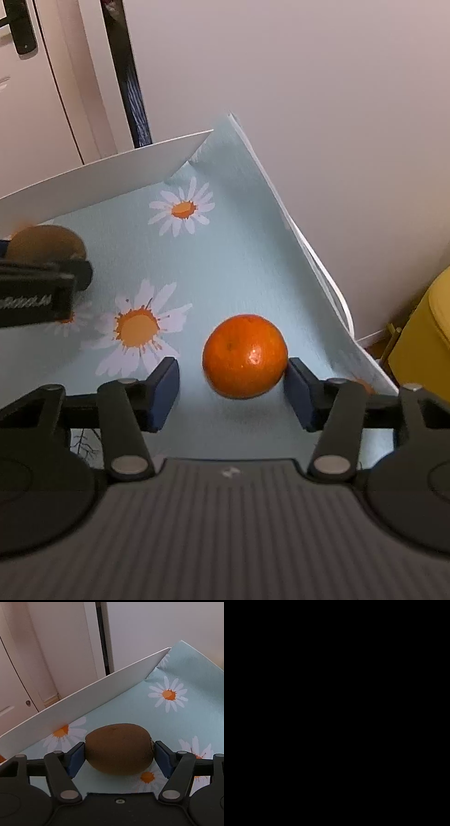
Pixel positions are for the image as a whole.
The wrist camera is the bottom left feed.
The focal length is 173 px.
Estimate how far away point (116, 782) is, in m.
0.155
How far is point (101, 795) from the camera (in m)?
0.061
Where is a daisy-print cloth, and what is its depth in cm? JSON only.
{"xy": [203, 696], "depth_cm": 20.6}
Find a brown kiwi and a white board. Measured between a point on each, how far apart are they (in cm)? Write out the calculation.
Brown kiwi: pixel (119, 749), depth ≈ 12.7 cm
White board: pixel (80, 705), depth ≈ 19.9 cm
Difference in the image plane ≈ 5.6 cm
Depth difference = 19.9 - 12.7 = 7.2 cm
Straight-line distance = √(difference in the image plane² + depth difference²) = √(5.6² + 7.2²) = 9.1 cm
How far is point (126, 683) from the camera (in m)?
0.224
